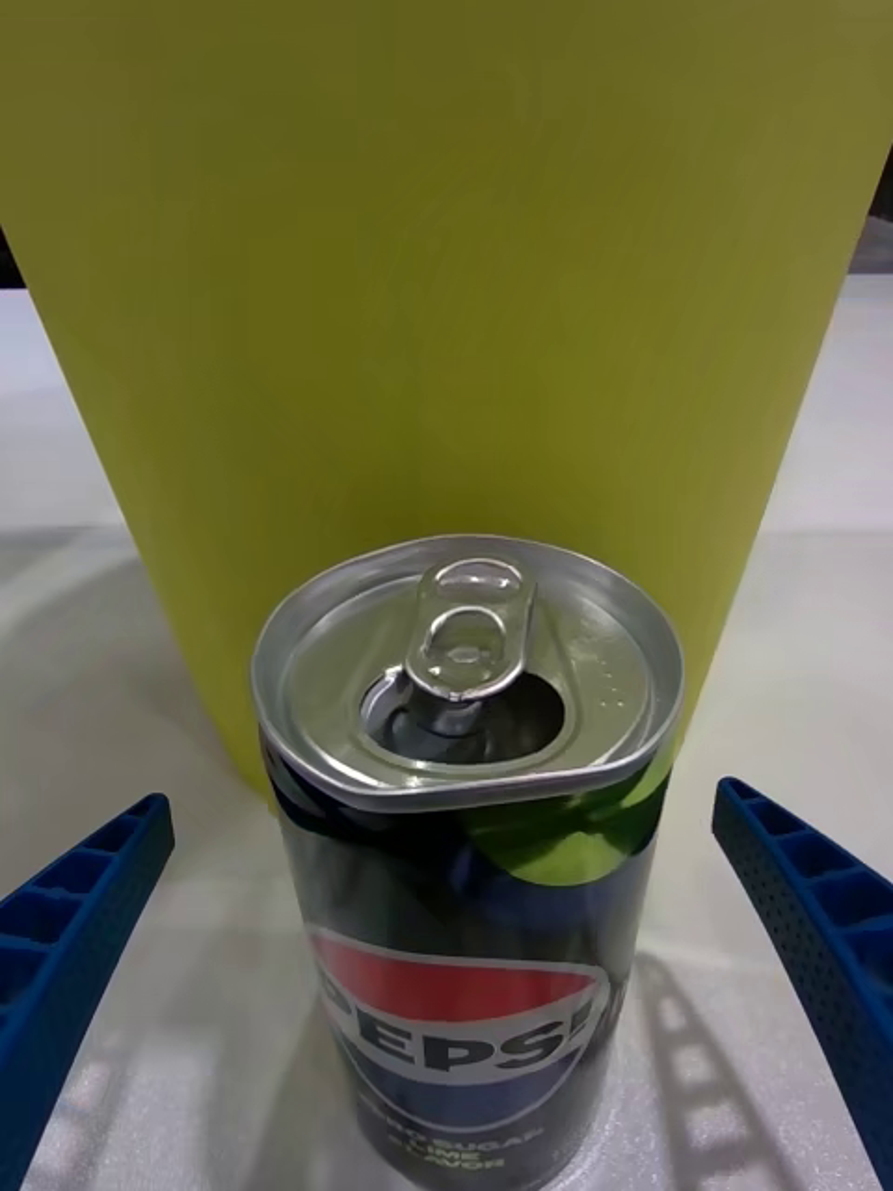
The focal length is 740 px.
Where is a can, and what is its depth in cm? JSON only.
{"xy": [469, 795], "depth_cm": 7.2}
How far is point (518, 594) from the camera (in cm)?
9.5
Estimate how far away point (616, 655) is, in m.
0.09
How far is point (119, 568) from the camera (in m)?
0.31
